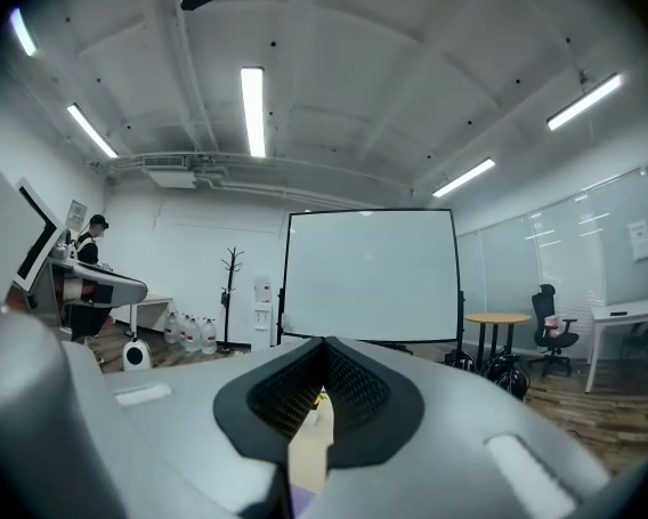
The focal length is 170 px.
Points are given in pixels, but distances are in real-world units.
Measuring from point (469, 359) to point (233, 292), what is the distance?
11.194ft

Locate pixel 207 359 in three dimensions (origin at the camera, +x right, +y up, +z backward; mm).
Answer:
(-1652, -1432, -1989)

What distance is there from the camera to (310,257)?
1.188 m

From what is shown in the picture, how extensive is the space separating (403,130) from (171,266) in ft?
15.349

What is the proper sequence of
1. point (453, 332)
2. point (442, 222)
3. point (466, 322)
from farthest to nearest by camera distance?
1. point (466, 322)
2. point (442, 222)
3. point (453, 332)

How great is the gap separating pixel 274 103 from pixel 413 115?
213.4 cm

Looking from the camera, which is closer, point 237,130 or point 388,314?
point 388,314

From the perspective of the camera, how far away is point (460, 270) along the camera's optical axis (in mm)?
3216

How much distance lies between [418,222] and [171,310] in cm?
367.2

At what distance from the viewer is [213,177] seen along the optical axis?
2439 mm

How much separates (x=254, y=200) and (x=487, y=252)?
15.459ft

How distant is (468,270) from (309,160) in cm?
404.6

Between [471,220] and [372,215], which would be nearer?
[372,215]

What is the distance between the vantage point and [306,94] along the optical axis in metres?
1.822

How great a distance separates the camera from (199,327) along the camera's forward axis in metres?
2.299

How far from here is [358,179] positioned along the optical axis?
138.35 inches

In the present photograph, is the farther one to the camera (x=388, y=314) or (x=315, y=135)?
(x=315, y=135)

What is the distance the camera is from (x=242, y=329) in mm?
2624

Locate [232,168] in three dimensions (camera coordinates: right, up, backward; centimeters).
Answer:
(-174.6, 171.6, -281.0)

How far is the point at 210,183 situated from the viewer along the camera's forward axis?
2512mm

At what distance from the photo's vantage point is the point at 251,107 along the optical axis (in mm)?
1274

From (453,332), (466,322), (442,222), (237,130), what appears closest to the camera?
(453,332)

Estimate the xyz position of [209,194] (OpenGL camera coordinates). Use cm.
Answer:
(-225.8, 126.2, -290.7)
